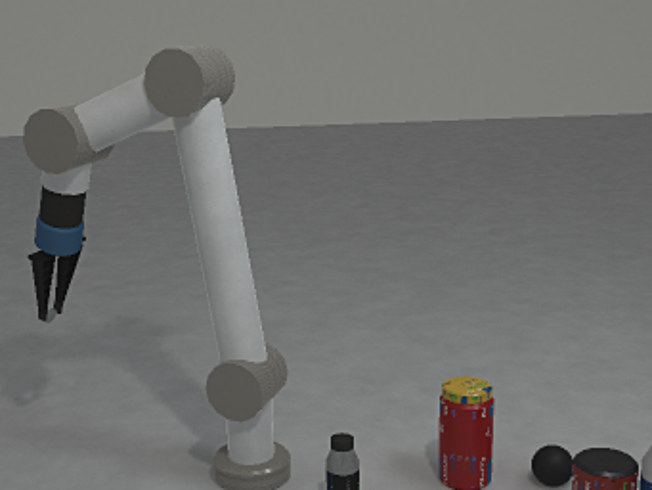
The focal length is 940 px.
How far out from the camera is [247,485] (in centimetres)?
127.6

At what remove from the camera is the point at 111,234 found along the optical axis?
289.1cm

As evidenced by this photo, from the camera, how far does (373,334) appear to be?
6.332 ft

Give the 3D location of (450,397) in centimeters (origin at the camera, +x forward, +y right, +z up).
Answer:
(126.0, 16.5, -20.4)

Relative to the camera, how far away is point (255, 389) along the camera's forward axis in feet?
4.082

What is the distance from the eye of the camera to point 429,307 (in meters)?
2.098

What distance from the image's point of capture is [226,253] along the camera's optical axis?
4.044 ft

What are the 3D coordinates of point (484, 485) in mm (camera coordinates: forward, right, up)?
(1284, 217, -328)

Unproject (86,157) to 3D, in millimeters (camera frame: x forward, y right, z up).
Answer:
(1241, -317, 115)

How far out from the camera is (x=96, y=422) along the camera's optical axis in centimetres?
152.7

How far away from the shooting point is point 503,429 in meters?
1.475

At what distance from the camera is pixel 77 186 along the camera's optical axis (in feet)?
4.154
